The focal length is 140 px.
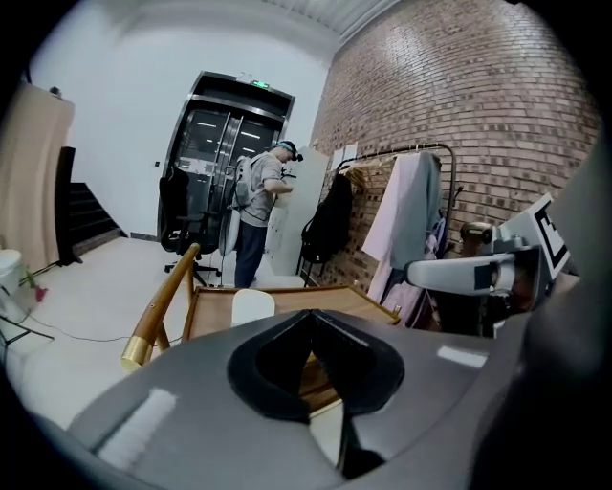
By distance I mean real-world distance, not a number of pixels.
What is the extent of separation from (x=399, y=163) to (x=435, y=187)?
215 millimetres

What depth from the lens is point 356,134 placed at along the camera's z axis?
1.43 meters

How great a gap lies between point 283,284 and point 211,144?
2.71m

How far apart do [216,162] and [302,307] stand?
2.88 meters

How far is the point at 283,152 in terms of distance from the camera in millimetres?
1197

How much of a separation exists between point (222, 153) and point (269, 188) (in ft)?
6.75

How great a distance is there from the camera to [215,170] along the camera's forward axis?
7.235 ft

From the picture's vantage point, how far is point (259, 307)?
35.7 cm

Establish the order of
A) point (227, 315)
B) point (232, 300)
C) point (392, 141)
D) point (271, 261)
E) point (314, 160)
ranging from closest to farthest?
point (227, 315) → point (232, 300) → point (392, 141) → point (314, 160) → point (271, 261)

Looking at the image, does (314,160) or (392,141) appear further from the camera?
(314,160)

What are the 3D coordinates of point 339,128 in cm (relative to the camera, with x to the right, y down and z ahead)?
(46.5, -161.5, 172.3)

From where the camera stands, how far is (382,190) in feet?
3.66

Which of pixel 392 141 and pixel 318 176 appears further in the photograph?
pixel 318 176

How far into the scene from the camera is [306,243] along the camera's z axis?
1.39m

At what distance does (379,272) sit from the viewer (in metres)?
0.71

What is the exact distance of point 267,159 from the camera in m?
1.09

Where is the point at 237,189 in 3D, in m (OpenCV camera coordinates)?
(-0.575, -0.432, 1.093)
